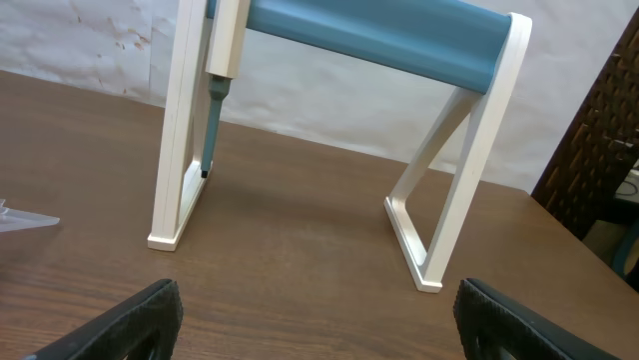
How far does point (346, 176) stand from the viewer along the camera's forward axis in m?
0.536

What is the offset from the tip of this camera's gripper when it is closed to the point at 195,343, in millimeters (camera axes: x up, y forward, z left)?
(-91, 145, 92)

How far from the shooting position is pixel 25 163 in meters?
0.364

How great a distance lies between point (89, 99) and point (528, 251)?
2.404 feet

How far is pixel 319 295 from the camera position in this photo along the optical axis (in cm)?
31.4

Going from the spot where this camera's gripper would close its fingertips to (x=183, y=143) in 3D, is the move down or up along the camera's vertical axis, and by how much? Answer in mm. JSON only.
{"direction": "up", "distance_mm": 64}

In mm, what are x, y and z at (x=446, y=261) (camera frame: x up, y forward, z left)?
(-83, 341, -135)

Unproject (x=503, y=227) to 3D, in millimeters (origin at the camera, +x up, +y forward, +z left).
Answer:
(-73, 528, -302)

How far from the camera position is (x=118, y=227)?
32.0cm

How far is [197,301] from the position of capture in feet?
0.903

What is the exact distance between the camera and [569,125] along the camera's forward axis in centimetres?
62.5

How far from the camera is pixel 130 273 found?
281mm

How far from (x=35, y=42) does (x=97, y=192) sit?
0.364 meters

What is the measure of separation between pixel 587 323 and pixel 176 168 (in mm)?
486

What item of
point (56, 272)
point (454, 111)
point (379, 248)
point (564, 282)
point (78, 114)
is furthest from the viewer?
point (78, 114)

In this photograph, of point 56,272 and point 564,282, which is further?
point 564,282

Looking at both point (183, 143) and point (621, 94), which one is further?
point (621, 94)

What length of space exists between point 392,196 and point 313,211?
4.83 inches

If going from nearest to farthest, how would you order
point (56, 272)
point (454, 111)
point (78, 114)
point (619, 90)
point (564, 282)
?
point (56, 272) < point (454, 111) < point (564, 282) < point (78, 114) < point (619, 90)

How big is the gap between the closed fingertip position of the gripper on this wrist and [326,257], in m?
0.268

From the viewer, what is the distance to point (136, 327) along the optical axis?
78 mm

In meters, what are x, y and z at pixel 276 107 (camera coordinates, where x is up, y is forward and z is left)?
(0.135, 0.594, 0.075)

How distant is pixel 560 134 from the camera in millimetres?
635

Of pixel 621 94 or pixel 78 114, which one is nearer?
pixel 78 114

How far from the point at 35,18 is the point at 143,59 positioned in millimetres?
162

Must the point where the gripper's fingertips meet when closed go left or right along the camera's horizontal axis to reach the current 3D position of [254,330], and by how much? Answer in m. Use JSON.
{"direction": "left", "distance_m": 0.052}

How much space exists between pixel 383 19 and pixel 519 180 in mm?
562
